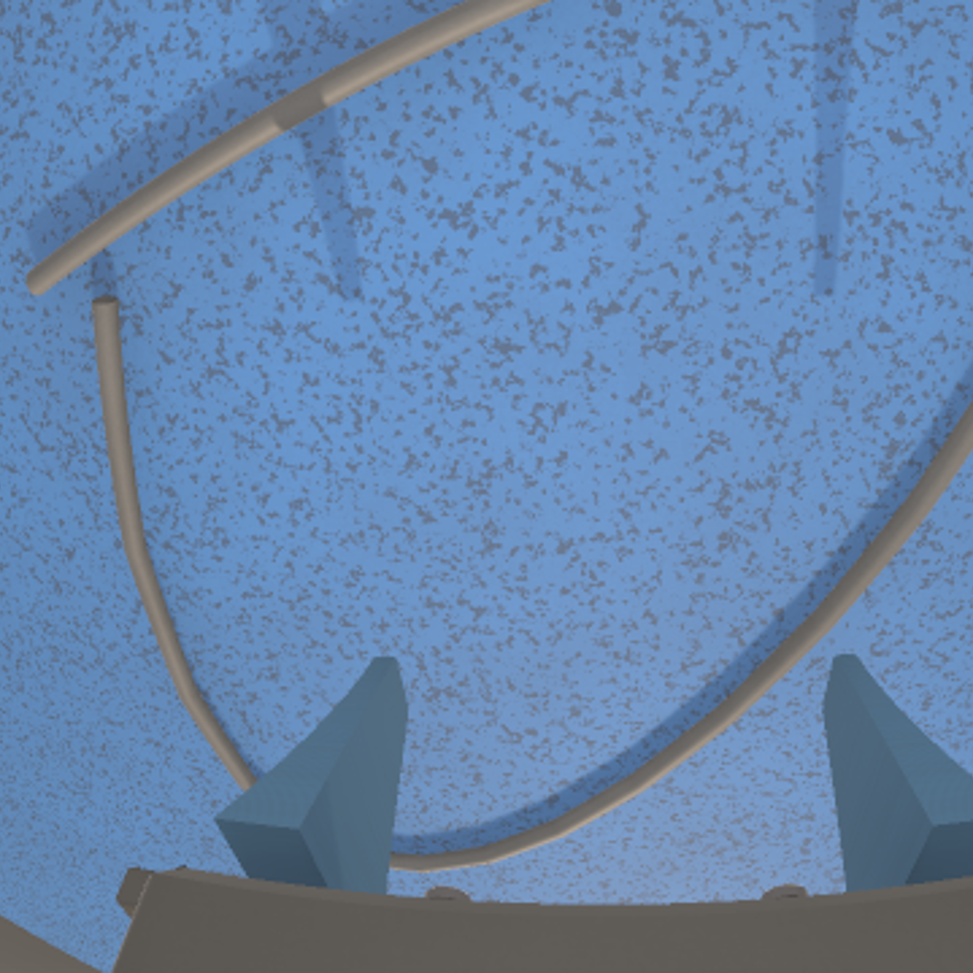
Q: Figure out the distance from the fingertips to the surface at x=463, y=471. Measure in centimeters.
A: 4.4cm
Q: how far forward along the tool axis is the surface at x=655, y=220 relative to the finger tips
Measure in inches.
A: 1.1in
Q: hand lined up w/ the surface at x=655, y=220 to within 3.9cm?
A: no
